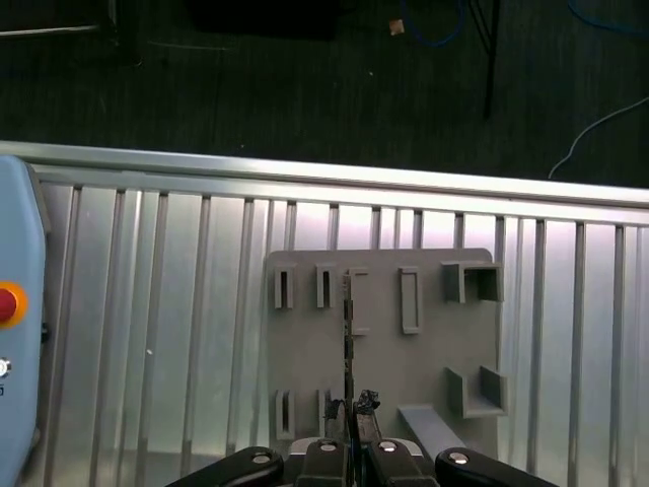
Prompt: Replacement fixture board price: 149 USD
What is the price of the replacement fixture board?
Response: 149 USD

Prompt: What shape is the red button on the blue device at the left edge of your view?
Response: Round

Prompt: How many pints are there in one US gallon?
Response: There are 8 pints in one US gallon.

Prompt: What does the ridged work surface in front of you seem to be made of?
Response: It seems to be made of metal, probably aluminium.

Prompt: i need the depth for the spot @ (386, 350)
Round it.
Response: 36 cm

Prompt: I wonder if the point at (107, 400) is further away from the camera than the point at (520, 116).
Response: nope

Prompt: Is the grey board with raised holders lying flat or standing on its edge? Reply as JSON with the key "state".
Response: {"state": "lying flat"}

